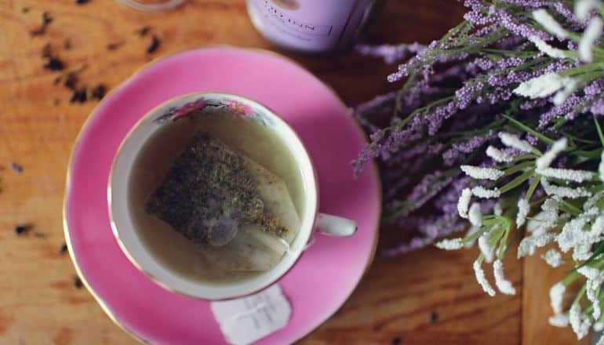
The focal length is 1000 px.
Operator: Quick check: the pink teacup wider than 0.2 meters?
Robot: no
Operator: depth of the teacup handle
In m, please. Use a full sentence.
Robot: The camera sees the teacup handle at a depth of 0.462 meters.
Operator: What is the distance between the camera and the white flower sprig seen at column 482, row 172 (m)? Use a full sentence.
Robot: Seen from the camera, the white flower sprig seen at column 482, row 172 lies at a depth of 0.412 meters.
Operator: Give me the direct distance from the teacup handle seen at column 335, row 225 to the pink teacup seen at column 169, row 274. In m, please. Use a full sentence.
Robot: The Euclidean distance from the teacup handle seen at column 335, row 225 to the pink teacup seen at column 169, row 274 measures 0.082 meters.
